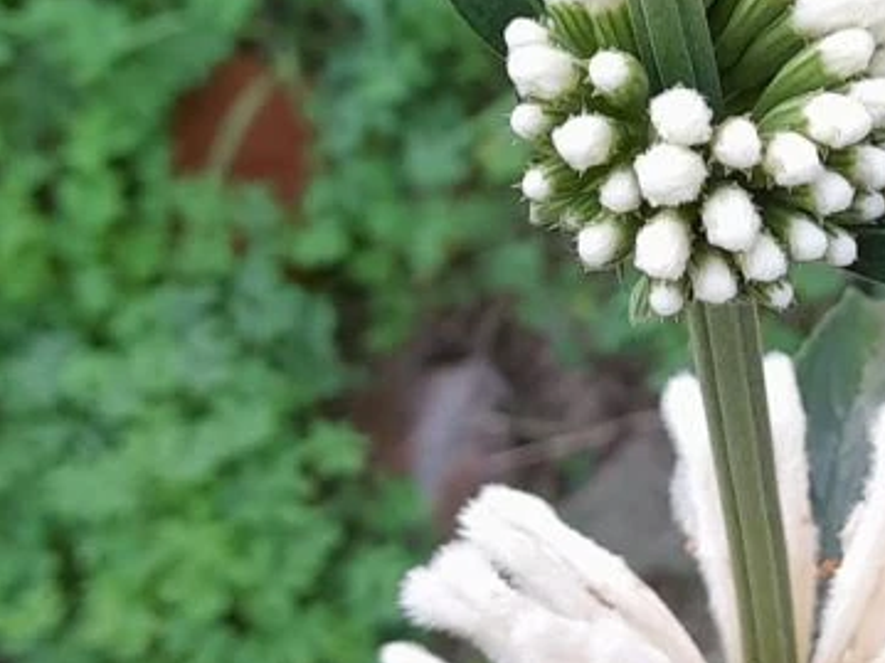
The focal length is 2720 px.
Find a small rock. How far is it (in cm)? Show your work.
Pixel: (457, 432)
Endpoints: (437, 521), (474, 358)
Size in the image = √((474 - 437)² + (521 - 358)²) = 167 px
Actual size ≈ 3.8 cm
Depth = focal length × actual size / size in the image = 2720 × 3.8 / 167 = 61.9 cm
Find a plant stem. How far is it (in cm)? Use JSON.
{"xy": [750, 533], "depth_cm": 26.3}
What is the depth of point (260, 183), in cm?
62.9
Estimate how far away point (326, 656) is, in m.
0.569
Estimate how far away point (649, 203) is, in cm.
24.1
